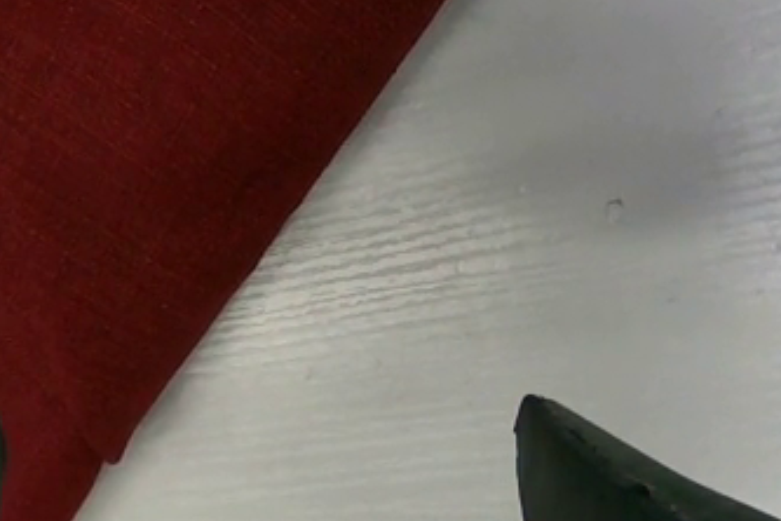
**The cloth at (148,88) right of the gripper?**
no

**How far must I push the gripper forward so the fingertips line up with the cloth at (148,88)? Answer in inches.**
approximately 2.4 inches

